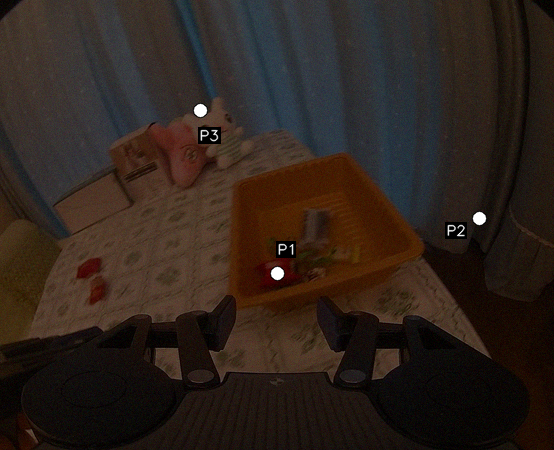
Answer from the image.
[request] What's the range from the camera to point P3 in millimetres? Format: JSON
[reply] {"answer_mm": 760}
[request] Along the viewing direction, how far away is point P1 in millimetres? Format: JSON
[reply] {"answer_mm": 296}
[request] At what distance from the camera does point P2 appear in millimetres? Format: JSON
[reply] {"answer_mm": 1040}
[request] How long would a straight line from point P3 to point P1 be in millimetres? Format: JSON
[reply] {"answer_mm": 704}
